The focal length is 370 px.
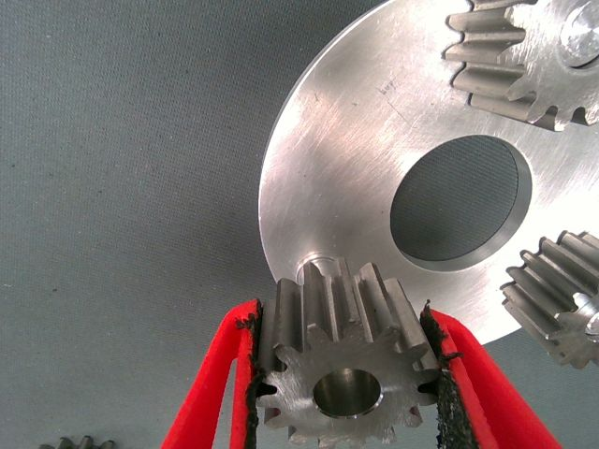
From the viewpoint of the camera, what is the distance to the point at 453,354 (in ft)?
0.246

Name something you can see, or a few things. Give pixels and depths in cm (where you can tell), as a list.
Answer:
- gear (342,374)
- short peg (313,268): 9.3 cm
- plate (357,159): 11.7 cm

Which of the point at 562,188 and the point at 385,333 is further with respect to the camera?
the point at 562,188

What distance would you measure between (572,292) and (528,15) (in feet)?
0.296

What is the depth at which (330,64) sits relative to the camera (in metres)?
0.104

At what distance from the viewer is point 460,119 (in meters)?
0.115

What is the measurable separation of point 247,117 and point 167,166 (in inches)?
1.22

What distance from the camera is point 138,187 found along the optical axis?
0.120 m

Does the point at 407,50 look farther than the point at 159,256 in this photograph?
No

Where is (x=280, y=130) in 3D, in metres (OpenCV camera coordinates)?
(-0.008, -0.030, 0.111)

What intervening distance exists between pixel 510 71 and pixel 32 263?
160mm

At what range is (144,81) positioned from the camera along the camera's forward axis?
4.20 inches

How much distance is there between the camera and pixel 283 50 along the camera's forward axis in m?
0.107

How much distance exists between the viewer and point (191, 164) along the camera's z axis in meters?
0.119

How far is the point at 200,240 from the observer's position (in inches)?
5.18

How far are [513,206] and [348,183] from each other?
0.233 ft

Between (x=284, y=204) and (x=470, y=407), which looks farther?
(x=284, y=204)

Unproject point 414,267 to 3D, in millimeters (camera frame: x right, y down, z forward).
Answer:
(42, 14, 140)
